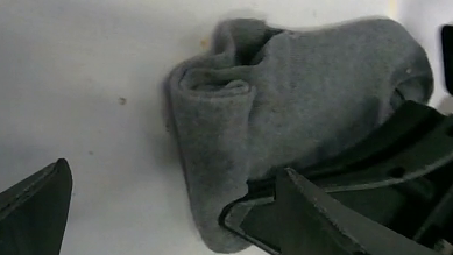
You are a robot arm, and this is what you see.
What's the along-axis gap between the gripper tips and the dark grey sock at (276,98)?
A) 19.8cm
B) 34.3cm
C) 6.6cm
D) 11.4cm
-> C
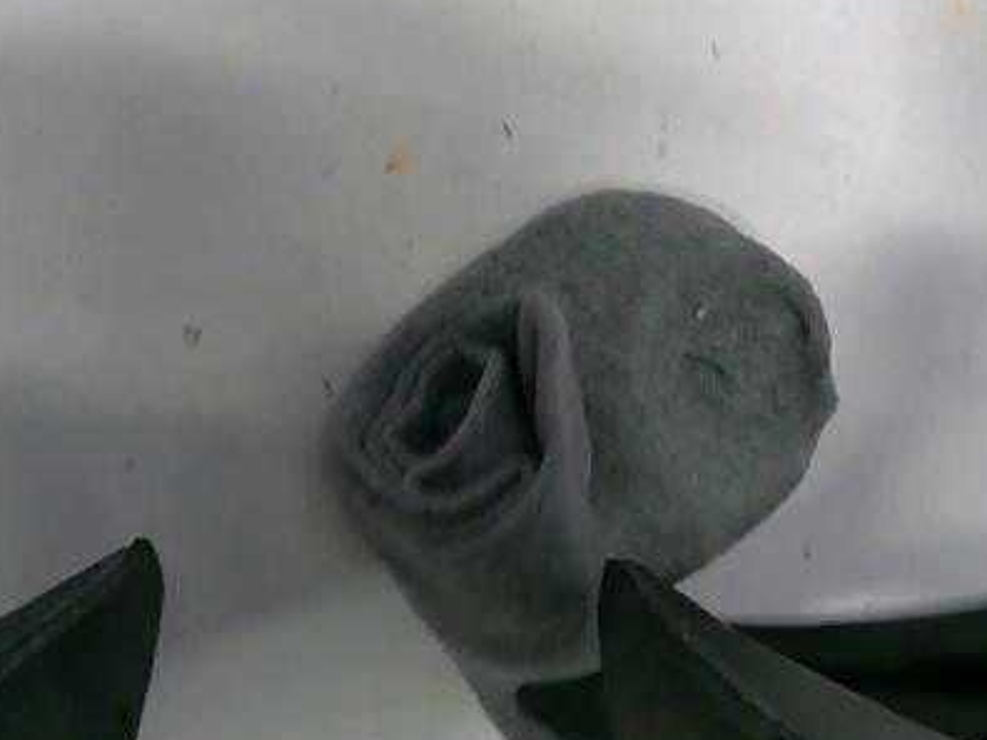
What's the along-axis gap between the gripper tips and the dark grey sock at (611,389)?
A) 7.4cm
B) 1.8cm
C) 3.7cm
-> C
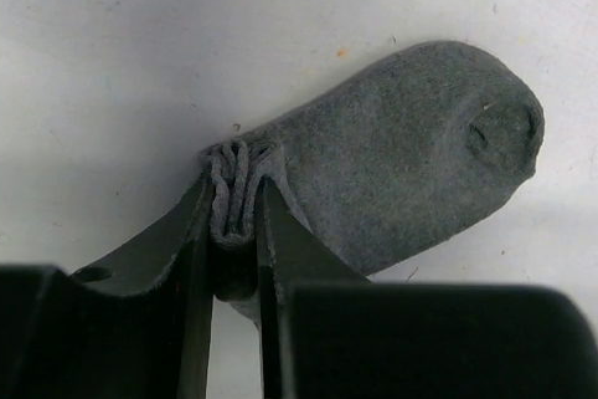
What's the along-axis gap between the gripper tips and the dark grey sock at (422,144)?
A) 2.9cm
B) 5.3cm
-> A
